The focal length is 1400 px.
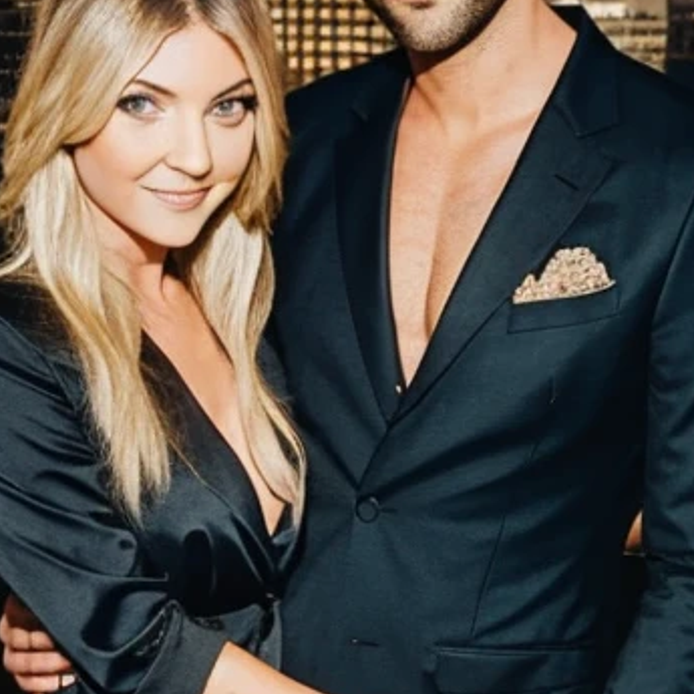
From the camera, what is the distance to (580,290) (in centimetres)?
174

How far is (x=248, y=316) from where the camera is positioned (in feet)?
6.79

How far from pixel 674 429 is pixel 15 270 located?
0.87 meters

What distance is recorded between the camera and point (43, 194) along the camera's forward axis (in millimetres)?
1885

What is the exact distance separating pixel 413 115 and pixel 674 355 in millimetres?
598

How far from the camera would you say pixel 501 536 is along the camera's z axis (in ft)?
5.76

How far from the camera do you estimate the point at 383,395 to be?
1.80m

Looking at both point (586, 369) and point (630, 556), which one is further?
point (630, 556)

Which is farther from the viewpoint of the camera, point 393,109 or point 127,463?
point 393,109

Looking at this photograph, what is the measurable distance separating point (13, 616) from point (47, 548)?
278 millimetres

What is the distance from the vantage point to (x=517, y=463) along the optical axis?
175 centimetres

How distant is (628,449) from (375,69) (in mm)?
743

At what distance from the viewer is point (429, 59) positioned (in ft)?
6.60

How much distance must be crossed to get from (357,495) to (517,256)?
0.37 m

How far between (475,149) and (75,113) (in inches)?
22.3

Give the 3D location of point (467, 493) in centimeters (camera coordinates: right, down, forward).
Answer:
(15, 18, 175)

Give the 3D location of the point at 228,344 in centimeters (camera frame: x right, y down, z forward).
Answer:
(-18, 0, 205)

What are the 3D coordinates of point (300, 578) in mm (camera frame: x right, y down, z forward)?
(-62, 308, 1855)

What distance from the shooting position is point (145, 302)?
6.59 ft

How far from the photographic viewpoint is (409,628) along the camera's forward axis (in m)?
1.77

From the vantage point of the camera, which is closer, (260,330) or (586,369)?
(586,369)
